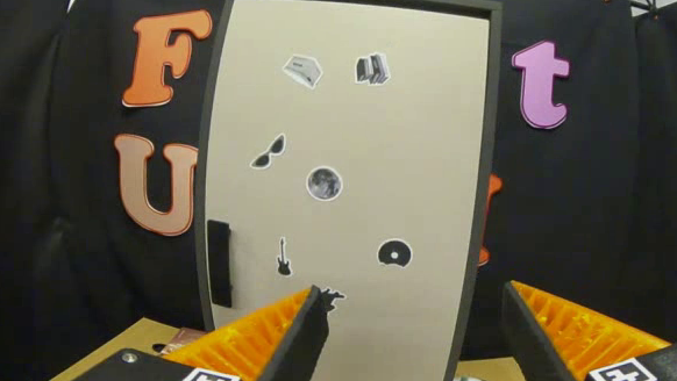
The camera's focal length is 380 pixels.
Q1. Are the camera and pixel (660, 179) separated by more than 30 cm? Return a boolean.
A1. True

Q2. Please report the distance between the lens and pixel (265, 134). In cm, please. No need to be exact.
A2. 43 cm.

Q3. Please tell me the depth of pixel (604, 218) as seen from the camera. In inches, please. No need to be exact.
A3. 33 in.

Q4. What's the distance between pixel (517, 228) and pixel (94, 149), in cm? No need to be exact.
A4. 127 cm.

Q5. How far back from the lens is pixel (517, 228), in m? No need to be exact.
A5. 0.86 m.

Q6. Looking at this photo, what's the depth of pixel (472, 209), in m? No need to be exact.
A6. 0.40 m.

